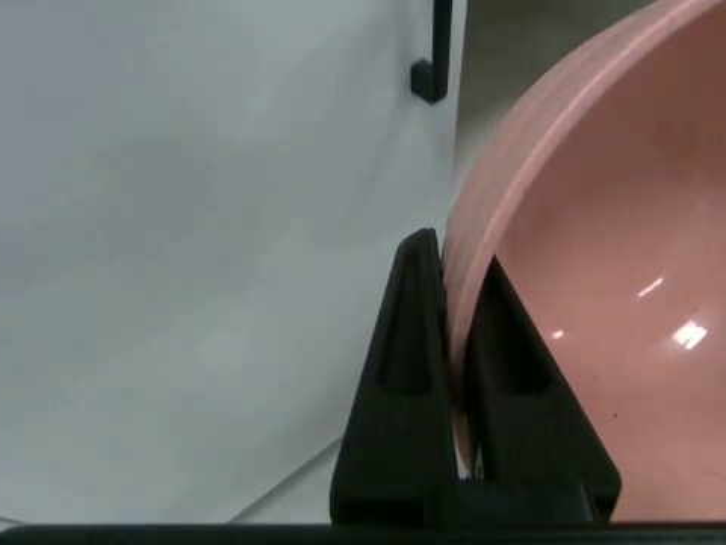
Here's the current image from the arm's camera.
The spot at pixel 61,174 — depth? Round it.
=> 21 centimetres.
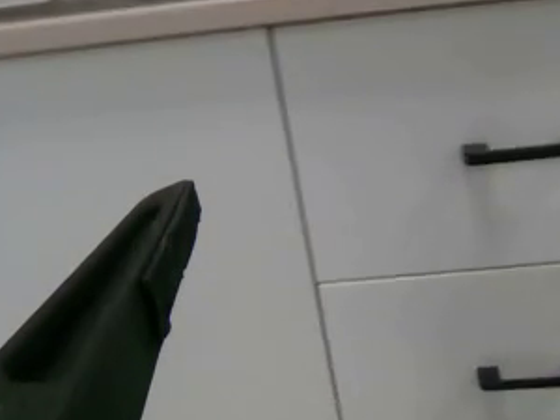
The spot at pixel 546,252 — depth? Round it.
=> 49 centimetres.
